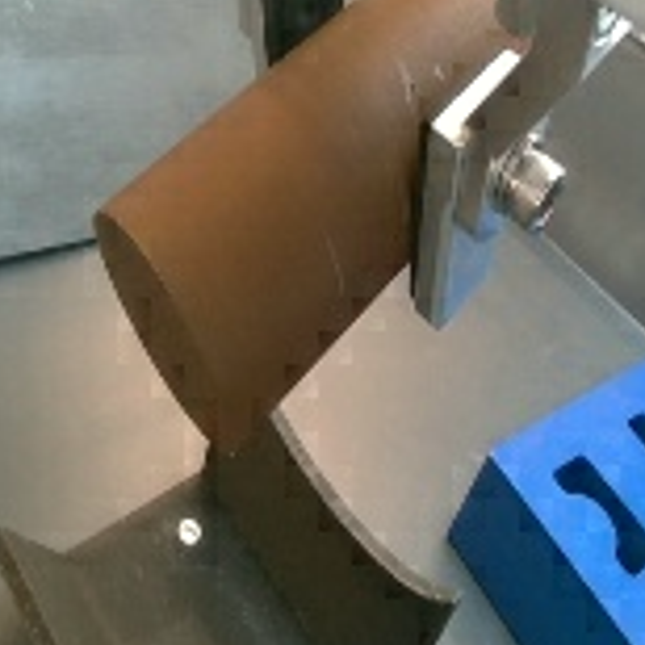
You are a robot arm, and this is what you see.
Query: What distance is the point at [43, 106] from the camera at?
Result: 374 millimetres from the camera.
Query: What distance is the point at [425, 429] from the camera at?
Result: 390 millimetres from the camera.
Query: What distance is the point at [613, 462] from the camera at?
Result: 342 millimetres from the camera.
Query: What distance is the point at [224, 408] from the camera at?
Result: 115 millimetres from the camera.
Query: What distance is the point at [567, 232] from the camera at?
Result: 597 millimetres from the camera.
